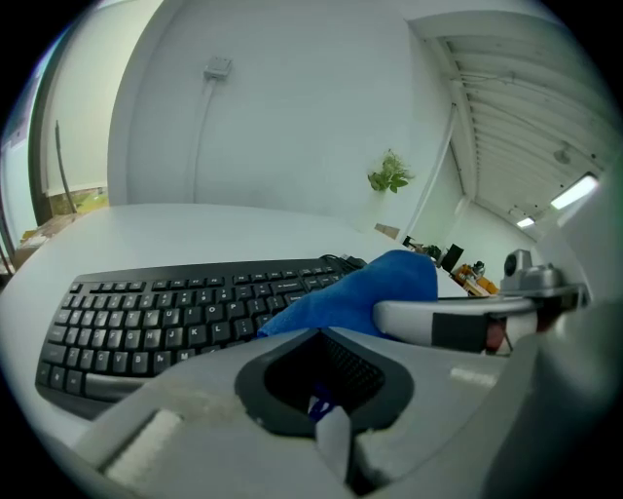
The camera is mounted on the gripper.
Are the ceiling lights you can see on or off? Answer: The ceiling lights are on.
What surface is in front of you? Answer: A white tabletop
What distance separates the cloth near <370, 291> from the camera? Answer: About 0.112 metres.
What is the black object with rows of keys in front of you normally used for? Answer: It is normally used for typing text and commands into a computer.
